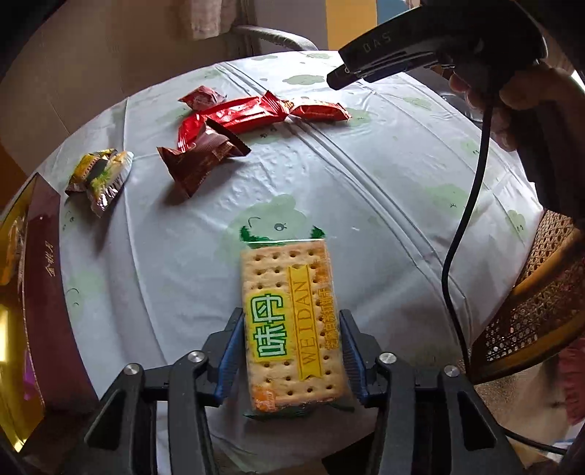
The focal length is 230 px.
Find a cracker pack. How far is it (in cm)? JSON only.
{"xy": [291, 322], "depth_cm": 10.6}
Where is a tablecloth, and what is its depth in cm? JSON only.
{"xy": [384, 205], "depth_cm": 16.5}
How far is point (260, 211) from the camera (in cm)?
15.7
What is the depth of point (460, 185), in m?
0.187
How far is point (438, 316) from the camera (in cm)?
12.9
